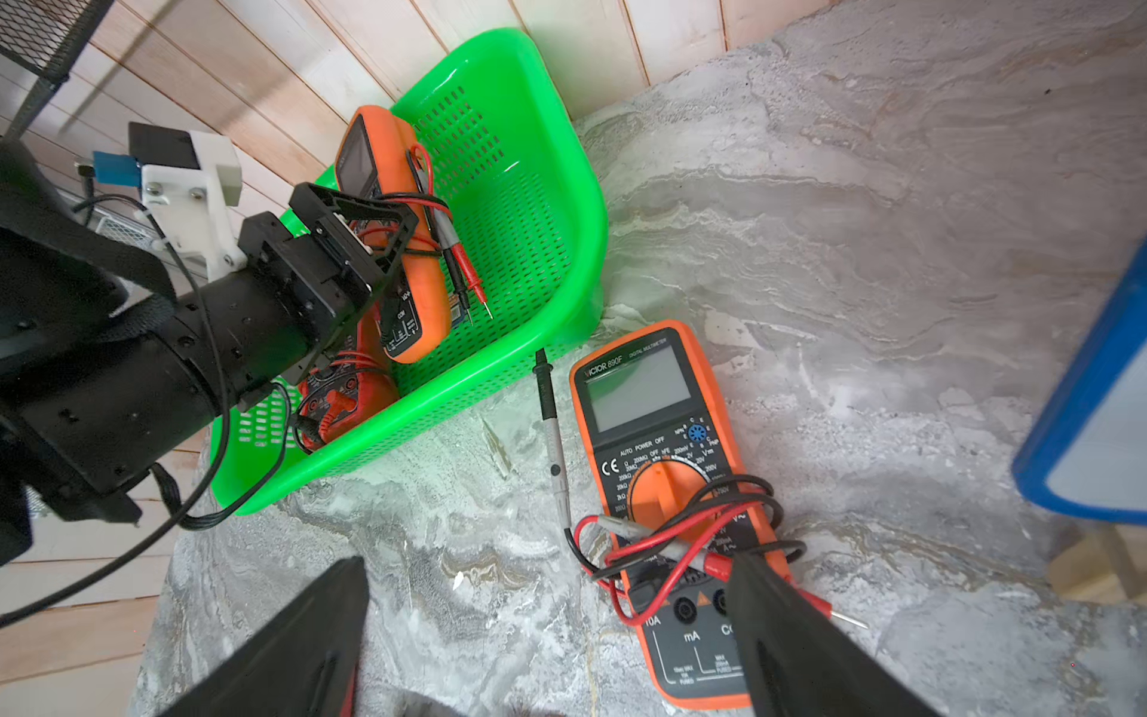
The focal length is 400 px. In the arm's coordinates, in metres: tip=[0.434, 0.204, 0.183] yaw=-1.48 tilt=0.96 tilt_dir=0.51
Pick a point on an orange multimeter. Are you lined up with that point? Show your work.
Orange multimeter: pixel (398, 162)
Spot straight below the gripper: (674, 556)
Gap right in the picture ~ -0.156 m
Gap up in the picture ~ 0.241 m
Picture right, in the arm's axes = (cos(yaw), sin(yaw)) = (cos(-1.48), sin(-1.48)) = (0.091, -0.996)
Picture up, in the arm's axes = (-sin(yaw), cos(yaw)) = (0.996, 0.091)
Move = gap right * picture right + gap up * picture up = -0.156 * (0.091, -0.996) + 0.241 * (0.996, 0.091) = (0.226, 0.177) m
Target = tip + move = (0.434, 0.204) + (0.226, 0.177) = (0.660, 0.381) m
Length of the move = sqrt(0.226**2 + 0.177**2) = 0.287 m
Lined up (within 0.02 m)? 0.287 >= 0.02, so no
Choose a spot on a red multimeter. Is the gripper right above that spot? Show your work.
Red multimeter: pixel (348, 398)
Spot straight below the gripper: (674, 556)
Gap right in the picture ~ -0.238 m
Gap up in the picture ~ 0.098 m
Picture right, in the arm's axes = (cos(yaw), sin(yaw)) = (cos(-1.48), sin(-1.48)) = (0.091, -0.996)
Picture up, in the arm's axes = (-sin(yaw), cos(yaw)) = (0.996, 0.091)
Move = gap right * picture right + gap up * picture up = -0.238 * (0.091, -0.996) + 0.098 * (0.996, 0.091) = (0.076, 0.246) m
Target = tip + move = (0.434, 0.204) + (0.076, 0.246) = (0.510, 0.450) m
Length of the move = sqrt(0.076**2 + 0.246**2) = 0.257 m
Lined up (within 0.02 m)? 0.257 >= 0.02, so no
